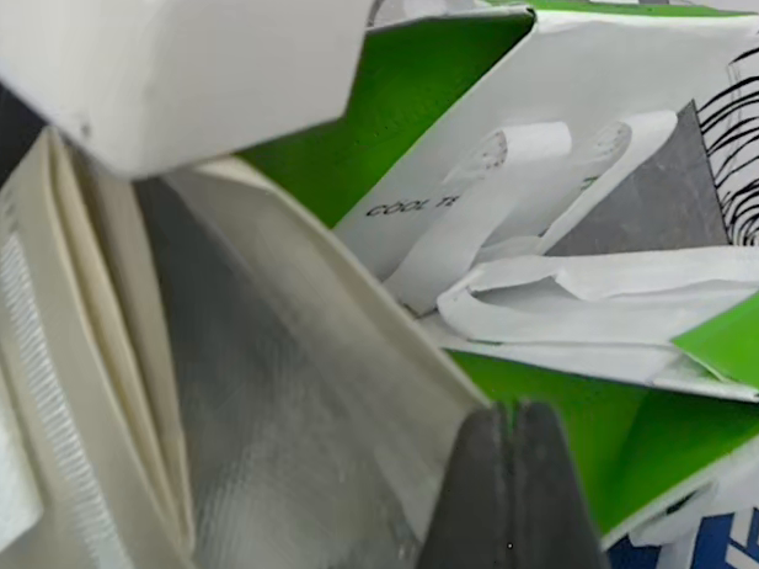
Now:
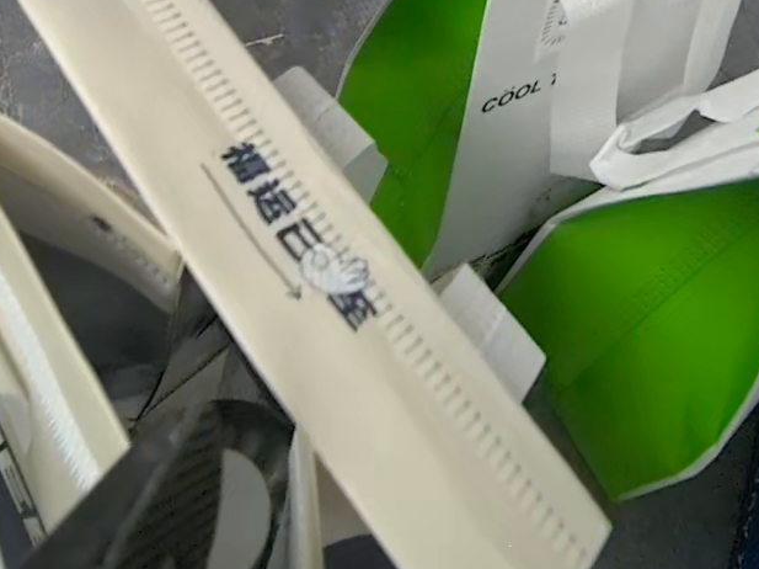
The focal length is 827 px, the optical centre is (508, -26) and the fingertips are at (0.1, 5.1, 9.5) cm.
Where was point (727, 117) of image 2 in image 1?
[586, 297]
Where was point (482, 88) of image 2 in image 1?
[381, 192]
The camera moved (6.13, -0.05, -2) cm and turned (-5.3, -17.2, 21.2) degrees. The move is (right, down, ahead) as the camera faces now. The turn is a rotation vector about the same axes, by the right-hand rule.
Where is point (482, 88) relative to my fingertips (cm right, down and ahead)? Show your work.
Match in image 1: (381, 192)
Lens distortion: small
Without the rotation = (381, 192) rotated by (5.3, 17.2, -21.2) degrees = (699, 100)
Disparity in x = 699 − 482 = 217 px
Pixels from centre = 699 − 508 = 191 px
Depth = (focal length × move right − pixels from centre × move ahead) / disparity = (827 × 6.13 − 191 × (-2)) / 217 = (5069.51 − (-382)) / 217 = 5451.51 / 217 = 25.1 cm
Right of the camera ≈ -0.8 cm
Down from the camera ≈ 3.2 cm
Offset = (right, down, depth) − fingertips = (-0.8, 3.2, 25.1) − (0.1, 5.1, 9.5) = (-0.9, -1.9, 15.6) cm
Is that point where the fingertips would close? no
